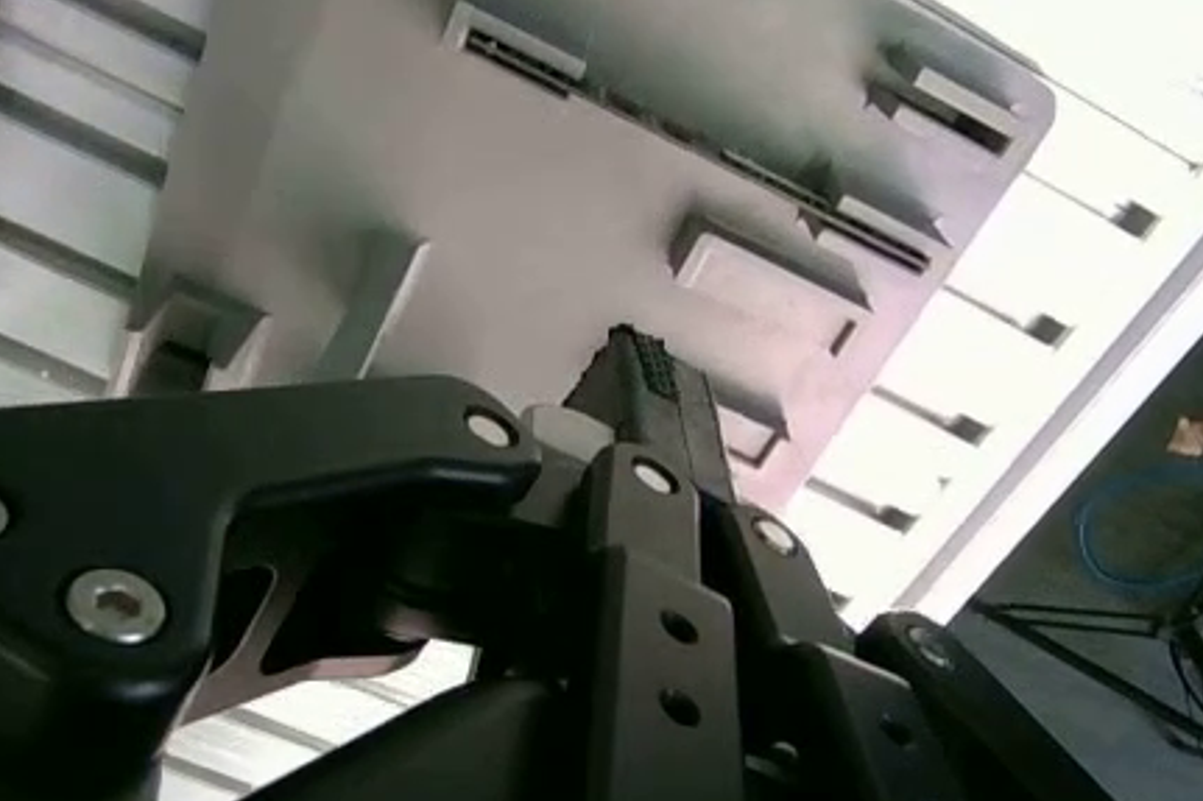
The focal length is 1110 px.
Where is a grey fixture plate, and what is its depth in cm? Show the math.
Pixel: (584, 73)
Endpoints: (212, 35), (957, 255)
Apparent span = sqrt((957 - 212)^2 + (255 - 35)^2) = 777 px
Physical span ≈ 20.8 cm
Distance = focal length * physical span / apparent span = 1110 * 20.8 / 777 = 29.7 cm
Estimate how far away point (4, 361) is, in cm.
35.9
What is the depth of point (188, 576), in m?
0.08
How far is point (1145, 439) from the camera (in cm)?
127.0
